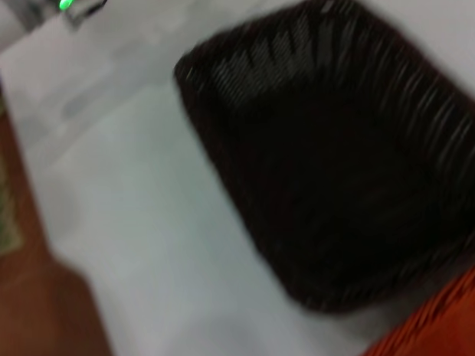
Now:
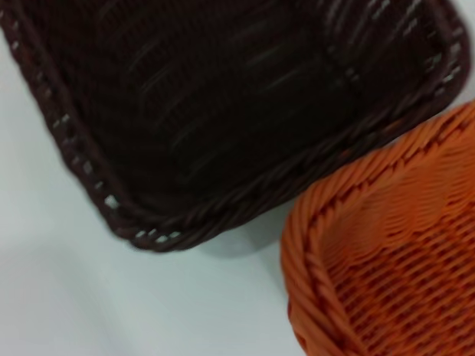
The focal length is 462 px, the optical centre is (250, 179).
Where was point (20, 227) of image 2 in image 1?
[208, 301]
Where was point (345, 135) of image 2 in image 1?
[465, 241]
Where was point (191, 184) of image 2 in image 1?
[336, 279]
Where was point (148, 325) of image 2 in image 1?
out of view
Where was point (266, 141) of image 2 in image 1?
[398, 250]
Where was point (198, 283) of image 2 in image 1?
out of view
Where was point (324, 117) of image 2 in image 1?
[448, 234]
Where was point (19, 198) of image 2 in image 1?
[209, 280]
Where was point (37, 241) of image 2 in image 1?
[219, 313]
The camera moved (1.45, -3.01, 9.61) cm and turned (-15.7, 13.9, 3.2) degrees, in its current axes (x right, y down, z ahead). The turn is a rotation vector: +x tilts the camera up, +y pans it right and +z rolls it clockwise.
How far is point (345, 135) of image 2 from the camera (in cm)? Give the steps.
In image 1: (465, 241)
Lens distortion: small
With the camera's turn undone = (465, 241) rotated by (15.7, -13.9, -3.2) degrees = (340, 105)
Parallax in y = 105 - 135 = -30 px
Pixels from centre = 105 - 179 = -74 px
Depth = (focal length × move down - pixels from centre × move ahead) / parallax = (462 × (-3.01) - (-74) × 9.61) / (-30) = (-1390.62 - (-711.14)) / (-30) = -679.48 / (-30) = 22.6 cm
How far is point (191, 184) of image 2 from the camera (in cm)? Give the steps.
In image 1: (336, 279)
Lens distortion: small
With the camera's turn undone = (336, 279) rotated by (15.7, -13.9, -3.2) degrees = (223, 148)
Parallax in y = 148 - 184 = -36 px
Pixels from centre = 148 - 179 = -31 px
Depth = (focal length × move down - pixels from centre × move ahead) / parallax = (462 × (-3.01) - (-31) × 9.61) / (-36) = (-1390.62 - (-297.91)) / (-36) = -1092.71 / (-36) = 30.4 cm
